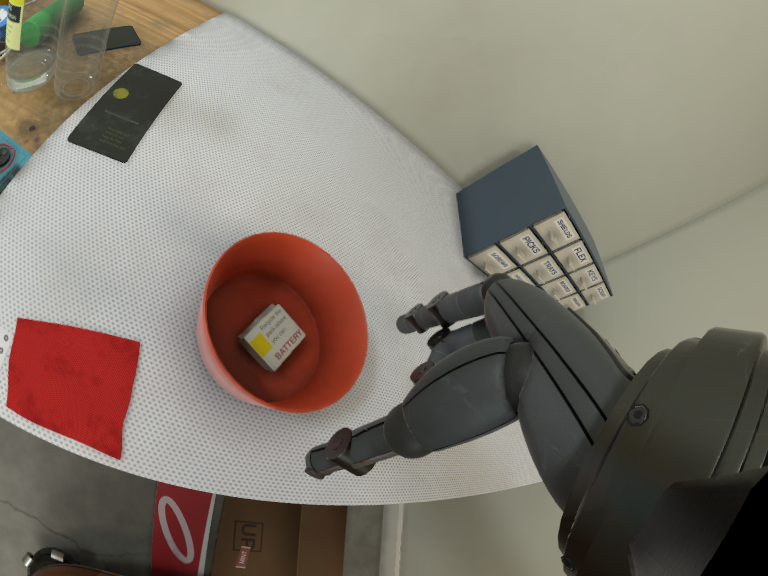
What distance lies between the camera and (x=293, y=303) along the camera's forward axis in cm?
28.7

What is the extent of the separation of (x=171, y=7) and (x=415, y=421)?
60.9 cm

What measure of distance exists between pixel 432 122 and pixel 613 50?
15.40 inches

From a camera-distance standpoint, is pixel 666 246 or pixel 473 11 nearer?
pixel 473 11

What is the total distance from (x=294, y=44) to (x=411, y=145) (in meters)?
0.301

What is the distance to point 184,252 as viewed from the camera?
22.9 centimetres

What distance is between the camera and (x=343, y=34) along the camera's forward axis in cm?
41.9

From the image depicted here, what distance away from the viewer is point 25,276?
0.124 m

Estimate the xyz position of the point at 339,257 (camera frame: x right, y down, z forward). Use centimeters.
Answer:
(-4.9, -3.4, 35.3)

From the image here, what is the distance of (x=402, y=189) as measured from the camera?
50.5 centimetres

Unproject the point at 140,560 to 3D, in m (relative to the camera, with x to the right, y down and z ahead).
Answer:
(-0.662, 0.741, 0.467)

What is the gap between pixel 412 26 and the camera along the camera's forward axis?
0.403 meters

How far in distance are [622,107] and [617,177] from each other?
0.642 ft

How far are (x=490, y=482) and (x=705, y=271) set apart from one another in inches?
33.16

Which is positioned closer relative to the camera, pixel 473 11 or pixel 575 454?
pixel 575 454

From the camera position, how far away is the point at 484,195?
1.935 feet

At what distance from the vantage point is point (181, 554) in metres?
0.554

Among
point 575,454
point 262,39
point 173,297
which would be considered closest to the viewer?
point 575,454

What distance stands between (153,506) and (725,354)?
3.464ft

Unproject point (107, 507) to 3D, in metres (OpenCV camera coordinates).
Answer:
(-0.731, 0.580, 0.483)

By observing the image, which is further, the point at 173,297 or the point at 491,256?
the point at 491,256

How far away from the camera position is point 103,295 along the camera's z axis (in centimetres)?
17.0

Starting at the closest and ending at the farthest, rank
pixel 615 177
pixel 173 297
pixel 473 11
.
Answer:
pixel 173 297
pixel 473 11
pixel 615 177
